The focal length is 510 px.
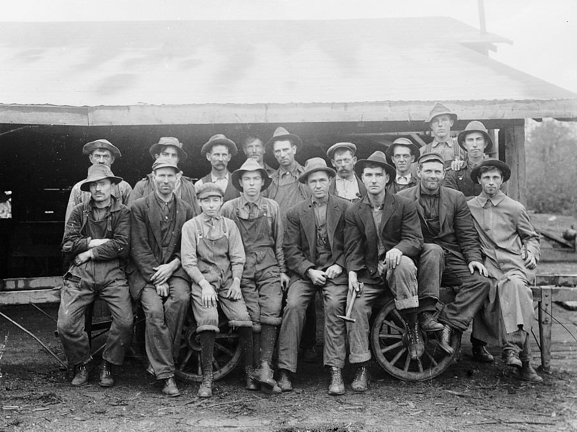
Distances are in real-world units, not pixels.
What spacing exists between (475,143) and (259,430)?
11.0 feet

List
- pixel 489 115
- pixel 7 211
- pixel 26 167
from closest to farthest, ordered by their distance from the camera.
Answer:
pixel 489 115, pixel 26 167, pixel 7 211

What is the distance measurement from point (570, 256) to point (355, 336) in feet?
40.1

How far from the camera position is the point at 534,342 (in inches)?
229

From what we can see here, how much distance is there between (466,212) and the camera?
15.0 feet

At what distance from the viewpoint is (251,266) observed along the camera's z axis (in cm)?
443

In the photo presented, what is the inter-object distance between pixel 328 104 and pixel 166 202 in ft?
6.15

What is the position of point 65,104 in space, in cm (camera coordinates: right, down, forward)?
(-216, -108, 492)

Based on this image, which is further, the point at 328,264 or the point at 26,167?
the point at 26,167

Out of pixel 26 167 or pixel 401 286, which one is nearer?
pixel 401 286

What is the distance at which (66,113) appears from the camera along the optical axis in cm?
488

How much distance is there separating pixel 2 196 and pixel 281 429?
25.2 ft

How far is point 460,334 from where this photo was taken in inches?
174

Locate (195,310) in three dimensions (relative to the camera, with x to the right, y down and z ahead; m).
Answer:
(-0.76, 0.77, 4.16)

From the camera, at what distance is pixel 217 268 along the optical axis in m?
4.29

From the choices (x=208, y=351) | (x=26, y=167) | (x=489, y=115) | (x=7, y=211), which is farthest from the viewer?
(x=7, y=211)

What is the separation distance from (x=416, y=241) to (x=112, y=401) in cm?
274

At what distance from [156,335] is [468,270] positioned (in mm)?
2688

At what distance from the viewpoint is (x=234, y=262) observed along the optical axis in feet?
14.2

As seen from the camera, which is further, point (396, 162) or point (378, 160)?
point (396, 162)

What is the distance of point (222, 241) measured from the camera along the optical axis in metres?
4.31

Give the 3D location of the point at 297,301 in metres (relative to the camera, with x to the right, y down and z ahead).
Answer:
(0.08, 0.72, 4.27)

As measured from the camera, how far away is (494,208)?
184 inches
